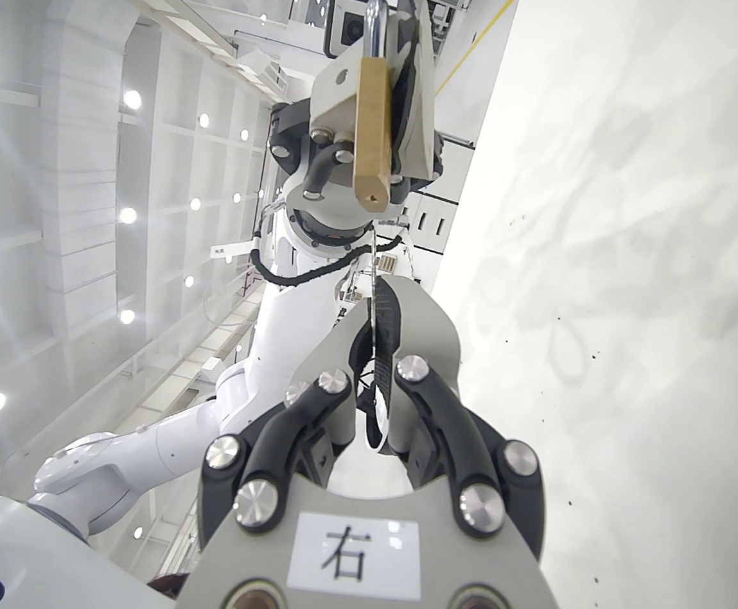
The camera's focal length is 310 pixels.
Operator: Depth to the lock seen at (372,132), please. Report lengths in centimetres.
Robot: Estimated at 9.0 cm.
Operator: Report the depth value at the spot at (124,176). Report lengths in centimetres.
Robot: Maybe 336.9 cm.
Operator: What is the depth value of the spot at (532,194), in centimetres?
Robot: Roughly 30.7 cm from the viewpoint.
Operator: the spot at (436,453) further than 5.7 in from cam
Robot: no
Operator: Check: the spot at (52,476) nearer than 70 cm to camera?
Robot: yes
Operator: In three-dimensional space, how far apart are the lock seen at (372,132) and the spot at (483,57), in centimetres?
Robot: 390.7 cm
